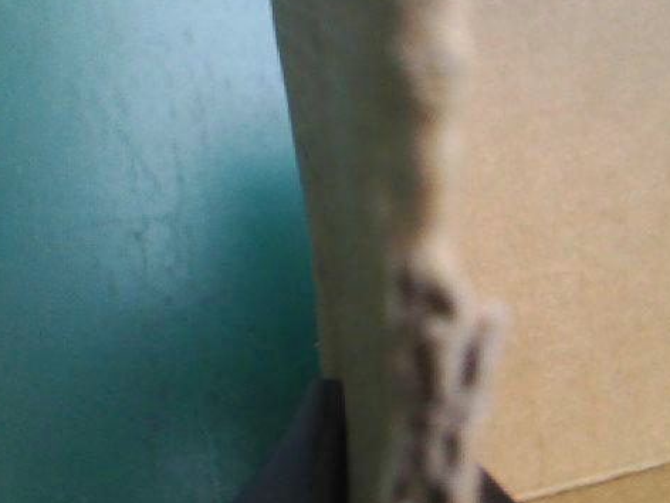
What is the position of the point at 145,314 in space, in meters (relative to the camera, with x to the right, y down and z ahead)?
(-0.070, 0.024, 0.266)

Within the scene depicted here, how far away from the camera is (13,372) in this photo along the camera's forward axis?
253 millimetres

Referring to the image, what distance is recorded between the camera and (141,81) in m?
0.277

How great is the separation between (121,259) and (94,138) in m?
0.047

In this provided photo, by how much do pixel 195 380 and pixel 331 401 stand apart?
0.170 metres

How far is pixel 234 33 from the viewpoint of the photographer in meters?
0.288

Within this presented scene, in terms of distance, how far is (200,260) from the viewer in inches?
10.74

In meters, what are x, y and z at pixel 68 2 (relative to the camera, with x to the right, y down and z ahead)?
(-0.102, -0.096, 0.276)

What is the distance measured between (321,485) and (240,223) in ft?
0.660

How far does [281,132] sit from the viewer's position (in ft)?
0.941

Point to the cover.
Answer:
(358,211)

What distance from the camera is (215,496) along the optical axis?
0.263m

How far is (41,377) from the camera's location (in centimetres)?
25.5

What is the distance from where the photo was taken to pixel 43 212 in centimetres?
26.3

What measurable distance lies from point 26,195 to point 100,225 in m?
0.027
